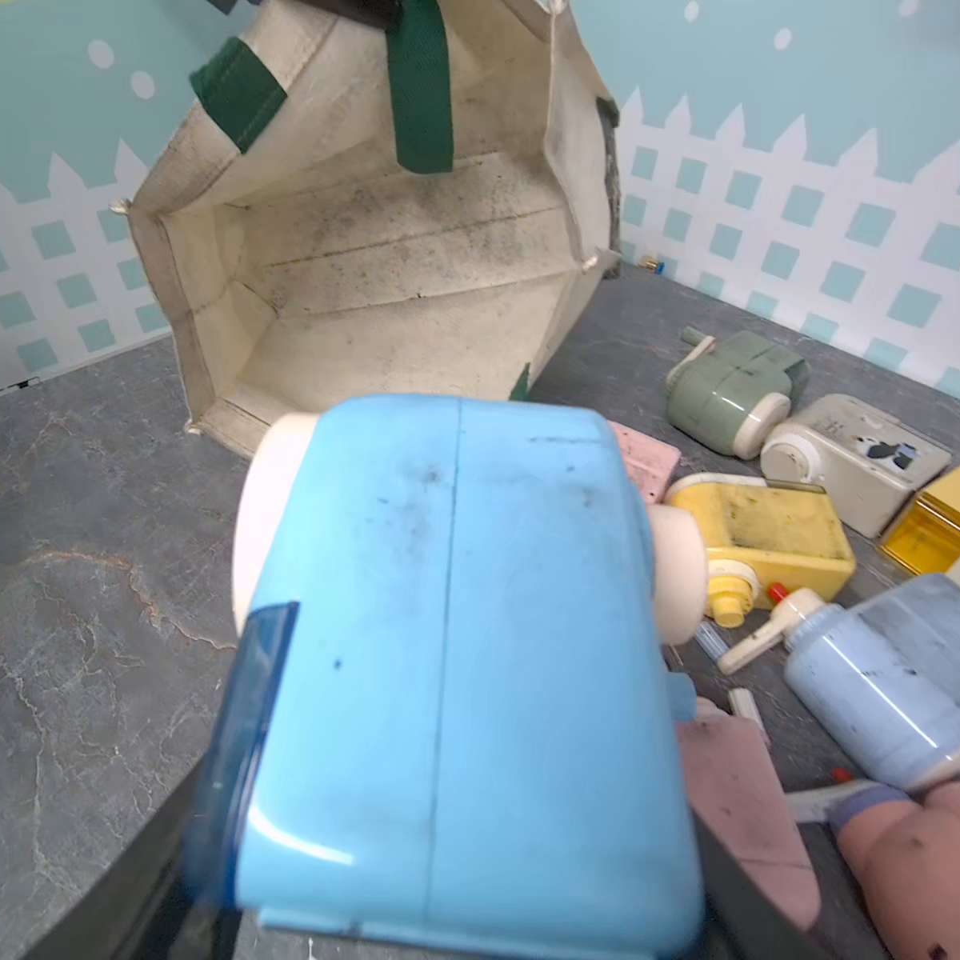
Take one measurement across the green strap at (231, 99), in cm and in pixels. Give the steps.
Real size ≈ 3.5 cm
Endpoints: (211, 117), (267, 69)
Size in pixels = √((267 − 211)² + (117 − 69)²) = 74 px
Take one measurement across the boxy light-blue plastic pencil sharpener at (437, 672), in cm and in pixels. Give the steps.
Real size ≈ 5.4 cm
Endpoints: (237, 656), (665, 691)
Size in pixels = √((665 − 237)² + (691 − 656)²) = 429 px
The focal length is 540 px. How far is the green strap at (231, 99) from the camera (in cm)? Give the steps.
Distance from the camera = focal length × real size / size in pixels = 540 × 3.5 / 74 = 25.5 cm
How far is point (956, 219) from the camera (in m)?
0.450
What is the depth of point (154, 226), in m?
0.294
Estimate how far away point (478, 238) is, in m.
0.348
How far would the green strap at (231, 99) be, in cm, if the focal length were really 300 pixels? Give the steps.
Distance from the camera = focal length × real size / size in pixels = 300 × 3.5 / 74 = 14.2 cm
